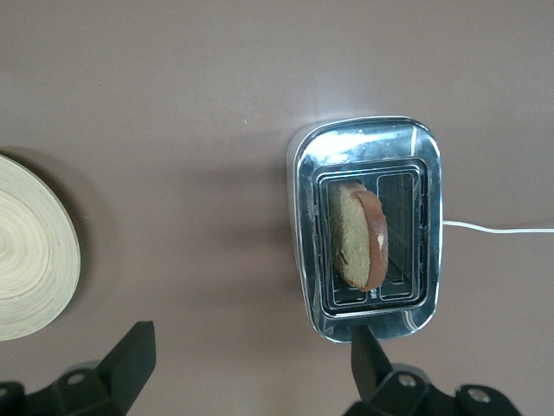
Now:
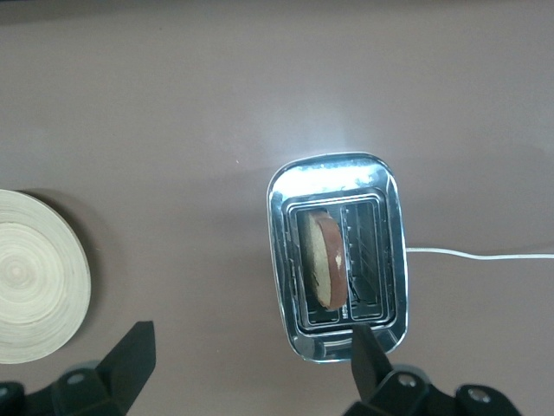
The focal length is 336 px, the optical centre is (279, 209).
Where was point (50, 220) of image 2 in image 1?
[29, 184]
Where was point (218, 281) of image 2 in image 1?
[222, 253]
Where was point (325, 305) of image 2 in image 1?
[356, 285]
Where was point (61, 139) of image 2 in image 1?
[37, 89]
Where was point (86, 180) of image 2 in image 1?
[69, 139]
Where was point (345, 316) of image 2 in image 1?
[374, 296]
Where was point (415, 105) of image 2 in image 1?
[444, 65]
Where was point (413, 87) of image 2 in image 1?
[444, 44]
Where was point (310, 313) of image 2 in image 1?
[334, 292]
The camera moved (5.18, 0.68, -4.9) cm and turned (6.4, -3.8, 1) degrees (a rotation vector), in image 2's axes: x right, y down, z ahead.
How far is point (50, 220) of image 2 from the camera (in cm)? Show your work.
In image 1: (29, 184)
Lens distortion: small
Without the rotation = (29, 184) rotated by (-6.4, 3.8, -1) degrees = (62, 226)
Disparity in x = 62 - 50 = 12 px
Pixels from centre = 62 - 279 = -217 px
Depth = (focal length * move right - pixels from centre * move ahead) / disparity = (336 * 5.18 - (-217) * (-4.9)) / 12 = (1740.48 - 1063.3) / 12 = 677.18 / 12 = 56.4 cm
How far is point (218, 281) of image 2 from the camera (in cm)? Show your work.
In image 1: (222, 253)
Lens distortion: small
Without the rotation = (222, 253) rotated by (-6.4, 3.8, -1) degrees = (245, 292)
Disparity in x = 245 - 218 = 27 px
Pixels from centre = 245 - 279 = -34 px
Depth = (focal length * move right - pixels from centre * move ahead) / disparity = (336 * 5.18 - (-34) * (-4.9)) / 27 = (1740.48 - 166.6) / 27 = 1573.88 / 27 = 58.3 cm
